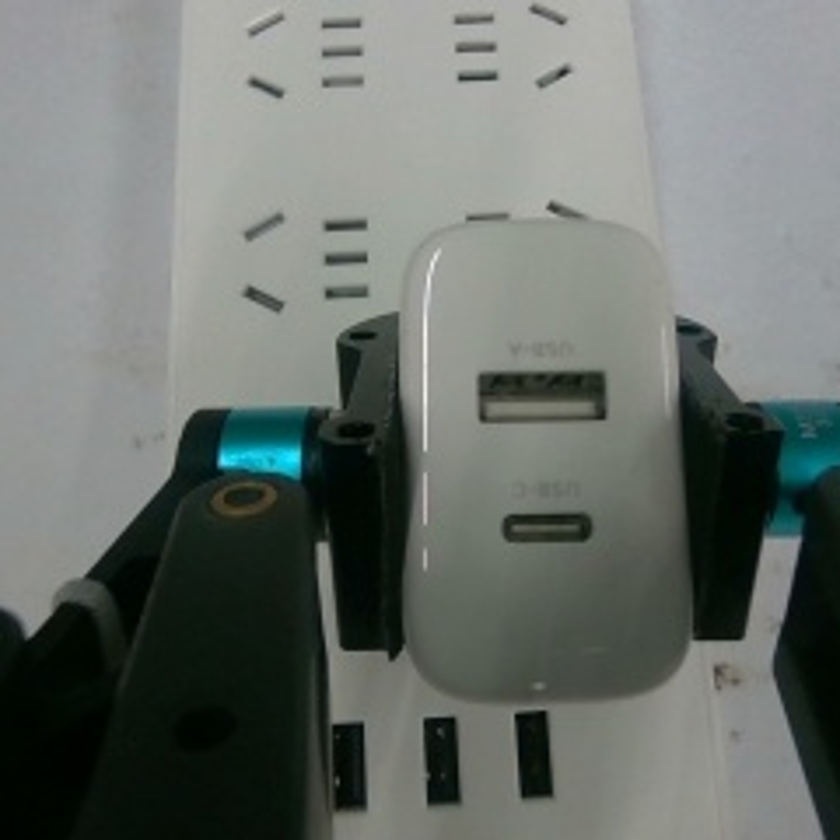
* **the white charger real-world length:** 6 centimetres
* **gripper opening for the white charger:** 3 centimetres
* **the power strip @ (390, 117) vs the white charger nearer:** the white charger
